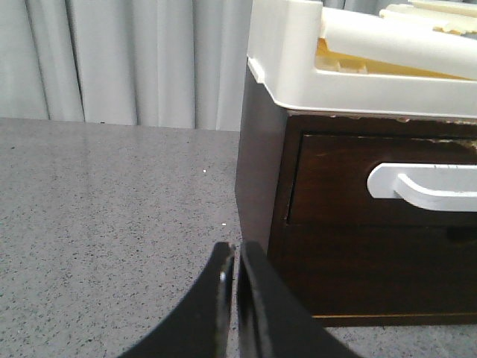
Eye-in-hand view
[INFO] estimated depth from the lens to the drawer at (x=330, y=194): 28.6 centimetres
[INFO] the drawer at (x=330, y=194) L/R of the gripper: right
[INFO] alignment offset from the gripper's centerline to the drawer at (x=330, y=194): right 7.4 centimetres, down 5.1 centimetres
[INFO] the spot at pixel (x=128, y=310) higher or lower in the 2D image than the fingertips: lower
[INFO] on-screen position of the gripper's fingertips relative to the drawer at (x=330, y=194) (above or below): below
